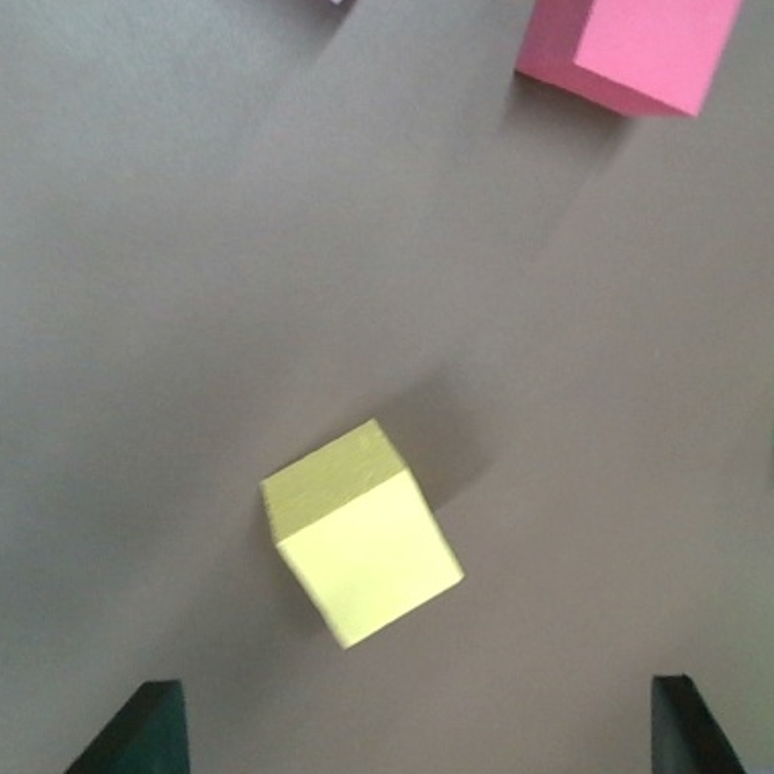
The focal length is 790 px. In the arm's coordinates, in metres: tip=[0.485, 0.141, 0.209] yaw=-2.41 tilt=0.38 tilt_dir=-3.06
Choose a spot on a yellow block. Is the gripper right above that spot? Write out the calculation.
Yellow block: pixel (356, 531)
Spot straight below the gripper: (298, 378)
Gap right in the picture ≈ 0.013 m
Gap up in the picture ≈ -0.049 m
Picture right, in the arm's axes = (cos(yaw), sin(yaw)) = (cos(-2.41), sin(-2.41)) = (-0.744, -0.668)
Picture up, in the arm's axes = (-sin(yaw), cos(yaw)) = (0.668, -0.744)
Move = gap right × picture right + gap up × picture up = 0.013 × (-0.744, -0.668) + (-0.049) × (0.668, -0.744) = (-0.042, 0.028) m
Target = tip + move = (0.485, 0.141) + (-0.042, 0.028) = (0.443, 0.169) m
Length of the move = √((-0.042)² + 0.028²) = 0.050 m
Lined up (within 0.02 m)? 0.050 ≥ 0.02, so no
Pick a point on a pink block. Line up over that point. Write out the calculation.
Pink block: pixel (638, 5)
Spot straight below the gripper: (298, 378)
Gap right in the picture ≈ 0.131 m
Gap up in the picture ≈ 0.150 m
Picture right, in the arm's axes = (cos(yaw), sin(yaw)) = (cos(-2.41), sin(-2.41)) = (-0.744, -0.668)
Picture up, in the arm's axes = (-sin(yaw), cos(yaw)) = (0.668, -0.744)
Move = gap right × picture right + gap up × picture up = 0.131 × (-0.744, -0.668) + 0.150 × (0.668, -0.744) = (0.003, -0.199) m
Target = tip + move = (0.485, 0.141) + (0.003, -0.199) = (0.488, -0.058) m
Length of the move = √(0.003² + (-0.199)²) = 0.199 m
Lined up to begin with (within 0.02 m)? 0.199 ≥ 0.02, so no
